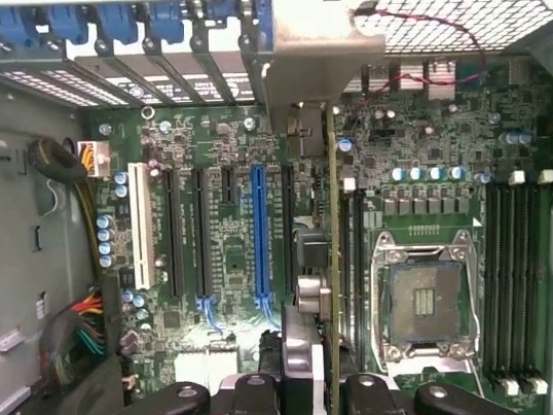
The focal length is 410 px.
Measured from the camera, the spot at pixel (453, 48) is 9.3 in away.
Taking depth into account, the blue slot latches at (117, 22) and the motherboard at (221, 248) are 6.4 in apart.
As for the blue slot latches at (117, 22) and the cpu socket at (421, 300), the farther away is the cpu socket.
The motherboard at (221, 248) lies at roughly 11.3 in from the camera.
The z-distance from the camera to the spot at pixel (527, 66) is 9.9 in.
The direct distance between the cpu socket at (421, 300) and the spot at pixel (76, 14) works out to 10.3 in.
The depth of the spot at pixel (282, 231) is 11.2 in.
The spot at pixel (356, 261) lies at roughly 11.1 in from the camera.
